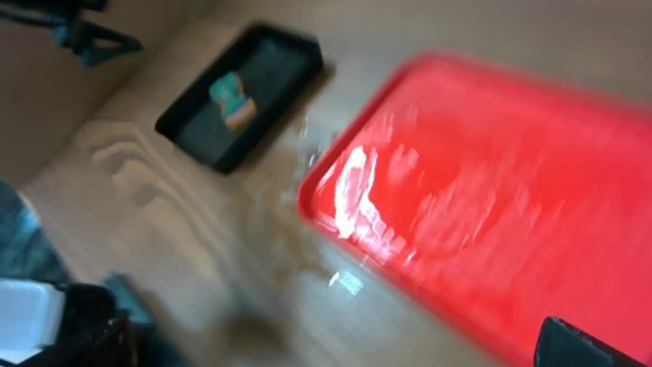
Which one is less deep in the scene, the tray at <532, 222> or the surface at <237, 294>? the tray at <532, 222>
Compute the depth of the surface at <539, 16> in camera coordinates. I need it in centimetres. ~57.7cm
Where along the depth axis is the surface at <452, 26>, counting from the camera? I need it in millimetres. ~624mm
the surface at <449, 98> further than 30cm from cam yes
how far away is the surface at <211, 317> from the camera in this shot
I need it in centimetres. ~51.6cm
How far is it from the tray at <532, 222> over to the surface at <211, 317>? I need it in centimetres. ~38.7cm
